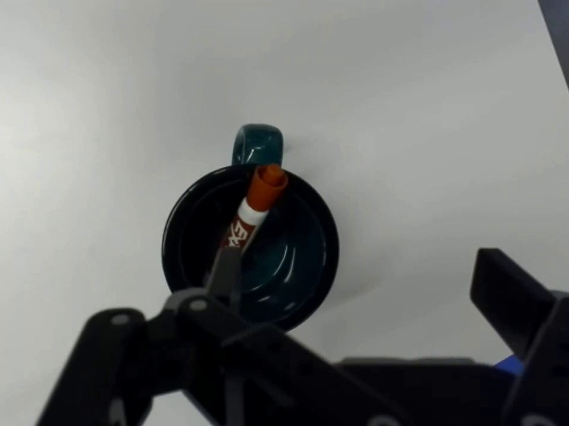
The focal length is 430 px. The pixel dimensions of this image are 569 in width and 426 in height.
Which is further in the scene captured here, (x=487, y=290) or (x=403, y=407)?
(x=487, y=290)

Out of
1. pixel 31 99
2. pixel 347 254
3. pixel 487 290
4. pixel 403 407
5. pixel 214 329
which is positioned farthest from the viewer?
pixel 347 254

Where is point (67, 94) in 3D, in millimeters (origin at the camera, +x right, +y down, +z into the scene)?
(-156, -85, 309)

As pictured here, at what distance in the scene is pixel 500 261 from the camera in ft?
0.47

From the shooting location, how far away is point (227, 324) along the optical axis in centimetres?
10.6

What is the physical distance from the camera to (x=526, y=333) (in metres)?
0.13

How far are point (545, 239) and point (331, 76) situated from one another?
0.25 m

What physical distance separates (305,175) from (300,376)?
10.88 inches

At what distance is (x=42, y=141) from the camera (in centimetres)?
30.5

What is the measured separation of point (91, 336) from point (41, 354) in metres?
0.25

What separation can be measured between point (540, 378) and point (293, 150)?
282 millimetres

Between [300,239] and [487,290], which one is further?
[300,239]

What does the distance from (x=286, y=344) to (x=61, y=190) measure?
0.895ft

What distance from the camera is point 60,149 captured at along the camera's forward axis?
1.011 feet

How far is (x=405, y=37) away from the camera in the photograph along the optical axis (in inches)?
14.66

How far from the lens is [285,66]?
1.139 ft

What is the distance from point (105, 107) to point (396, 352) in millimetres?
305

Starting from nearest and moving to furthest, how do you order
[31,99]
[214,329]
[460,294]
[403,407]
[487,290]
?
[403,407]
[214,329]
[487,290]
[31,99]
[460,294]

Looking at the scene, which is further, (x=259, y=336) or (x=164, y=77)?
(x=164, y=77)

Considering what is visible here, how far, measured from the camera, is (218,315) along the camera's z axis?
110 millimetres

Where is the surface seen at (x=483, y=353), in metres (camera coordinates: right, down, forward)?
(0.178, 0.126, 0.394)

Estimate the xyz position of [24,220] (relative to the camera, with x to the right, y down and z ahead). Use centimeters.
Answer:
(-18.4, 0.5, 30.3)

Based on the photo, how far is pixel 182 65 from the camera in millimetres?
328
